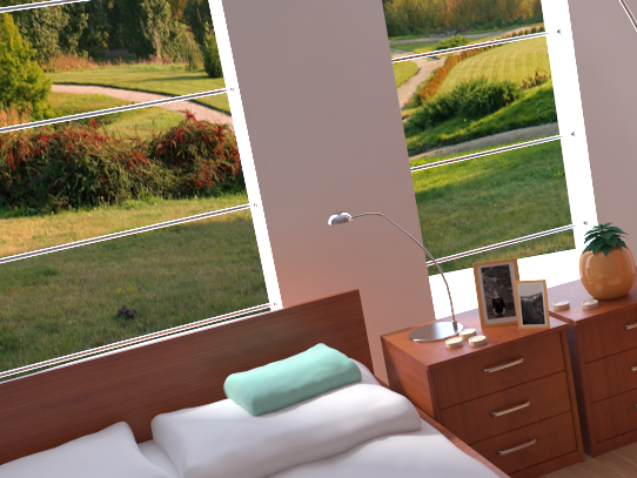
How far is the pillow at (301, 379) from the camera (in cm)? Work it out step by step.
Opposite edges: (231, 400), (351, 358)
Actual size ≈ 35.1 cm
Apparent size = sqrt((351 - 231)^2 + (400 - 358)^2) = 127 px
Focal length ≈ 1040 px
Distance from the camera = focal length * actual size / apparent size = 1040 * 35.1 / 127 = 287.4 cm
